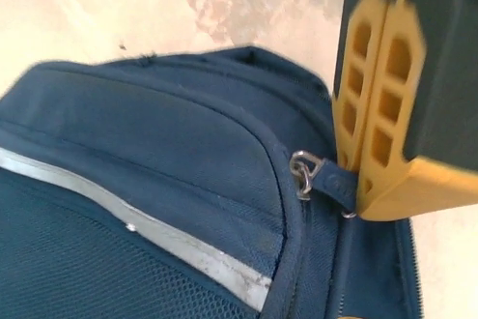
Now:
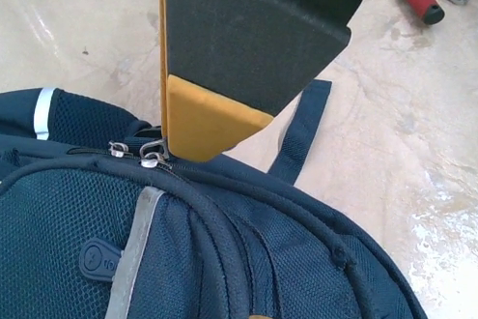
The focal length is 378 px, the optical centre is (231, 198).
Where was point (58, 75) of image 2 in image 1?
hidden
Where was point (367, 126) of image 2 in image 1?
hidden
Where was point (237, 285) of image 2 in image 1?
moved
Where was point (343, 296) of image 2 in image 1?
moved
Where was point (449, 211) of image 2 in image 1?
out of view
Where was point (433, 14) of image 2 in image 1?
out of view
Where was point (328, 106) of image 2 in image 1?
hidden
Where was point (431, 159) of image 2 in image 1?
out of view
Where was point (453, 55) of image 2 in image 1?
out of view
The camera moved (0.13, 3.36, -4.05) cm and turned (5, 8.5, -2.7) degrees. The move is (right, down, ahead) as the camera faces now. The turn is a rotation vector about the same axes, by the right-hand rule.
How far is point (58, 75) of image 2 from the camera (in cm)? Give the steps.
Match in image 1: hidden, so can't triangulate
Depth by eye: about 40.7 cm
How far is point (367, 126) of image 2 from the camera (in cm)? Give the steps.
Match in image 1: hidden, so can't triangulate
Depth by eye: about 32.3 cm
